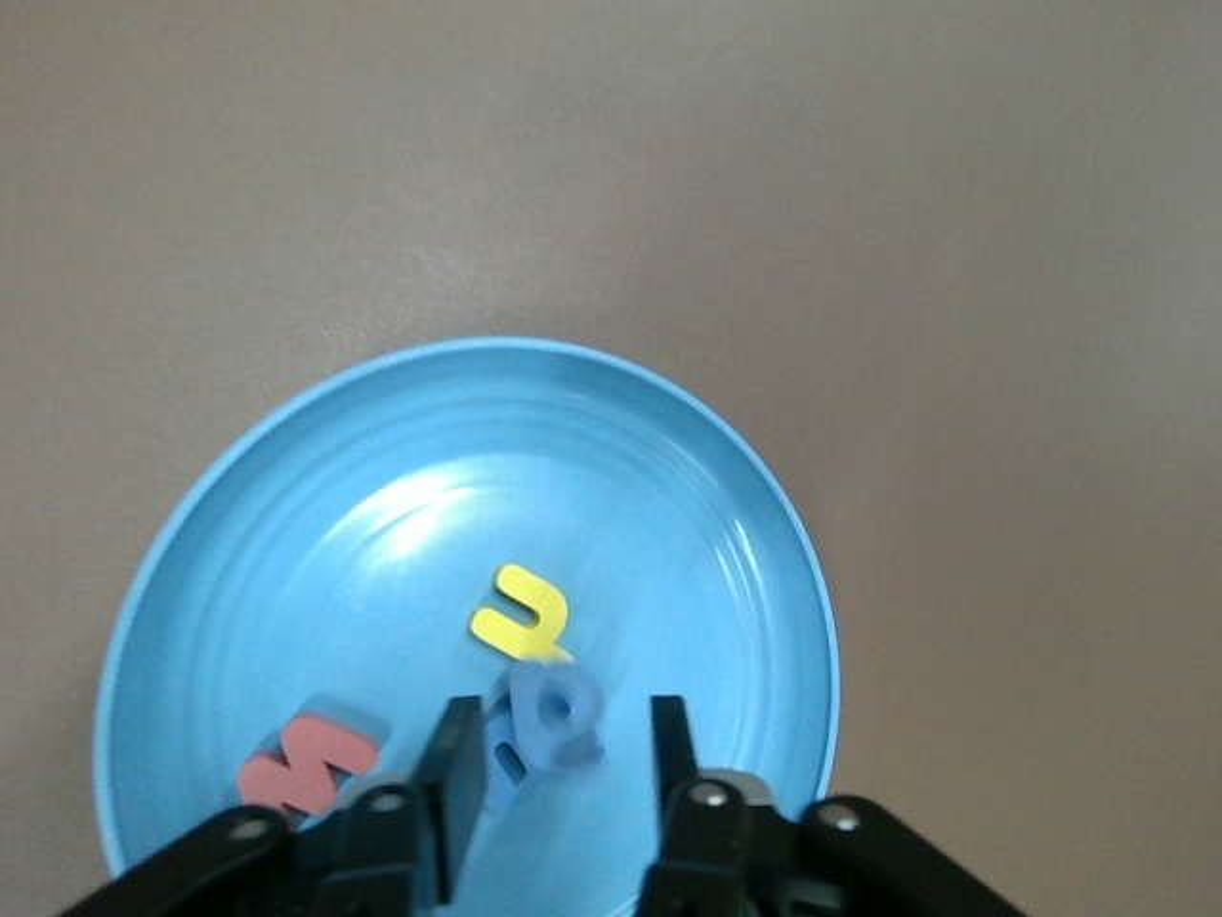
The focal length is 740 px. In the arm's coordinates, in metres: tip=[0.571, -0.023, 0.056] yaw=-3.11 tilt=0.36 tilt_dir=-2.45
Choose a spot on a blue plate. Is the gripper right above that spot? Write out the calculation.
Blue plate: pixel (319, 574)
Going straight down, the gripper lands at: (523, 685)
Offset right in the image ≈ -0.057 m
Offset up in the image ≈ 0.033 m
Image right, in the arm's axes = (cos(yaw), sin(yaw)) = (cos(-3.11), sin(-3.11)) = (-1.000, -0.032)
Image up, in the arm's axes = (-sin(yaw), cos(yaw)) = (0.032, -1.000)
Move = offset right × image right + offset up × image up = -0.057 × (-1.000, -0.032) + 0.033 × (0.032, -1.000) = (0.058, -0.031) m
Goal = tip + move = (0.571, -0.023) + (0.058, -0.031) = (0.629, -0.054) m
Length of the move = √(0.058² + (-0.031)²) = 0.066 m
Lined up (within 0.02 m)? 0.066 ≥ 0.02, so no
